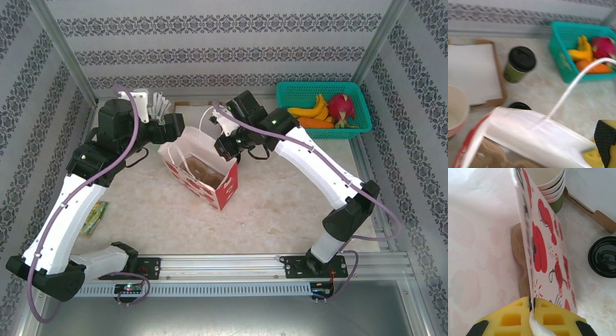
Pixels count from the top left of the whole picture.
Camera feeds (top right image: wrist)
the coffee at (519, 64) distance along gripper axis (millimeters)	358
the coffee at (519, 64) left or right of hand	right
